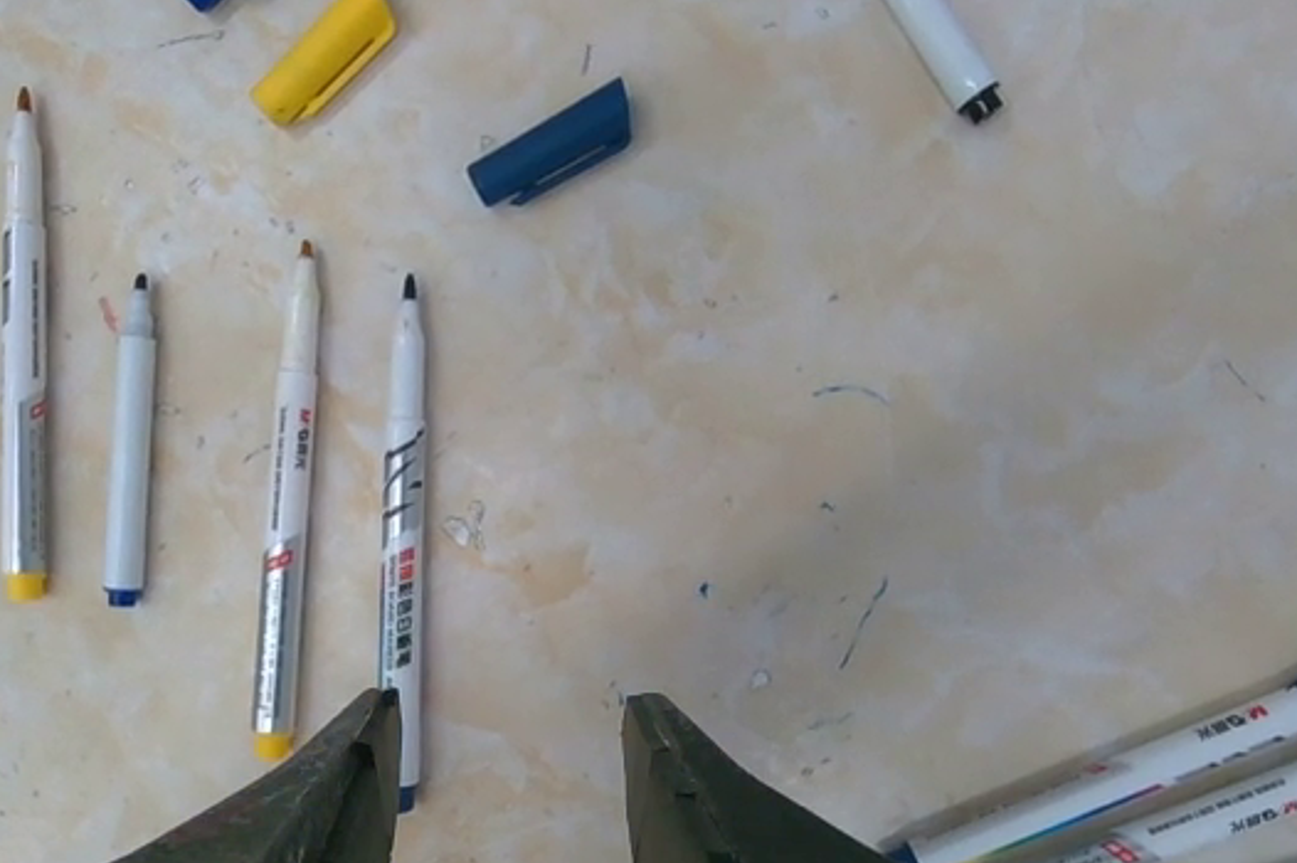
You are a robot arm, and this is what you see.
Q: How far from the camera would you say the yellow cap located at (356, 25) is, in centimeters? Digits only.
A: 23.3
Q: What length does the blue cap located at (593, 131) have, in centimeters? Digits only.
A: 4.1
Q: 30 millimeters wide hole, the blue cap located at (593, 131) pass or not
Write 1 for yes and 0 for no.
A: 1
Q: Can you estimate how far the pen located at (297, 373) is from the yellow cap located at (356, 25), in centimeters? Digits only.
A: 8.5
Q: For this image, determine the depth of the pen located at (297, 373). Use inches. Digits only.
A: 9.5
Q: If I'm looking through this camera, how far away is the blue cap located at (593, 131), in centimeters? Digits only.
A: 22.6
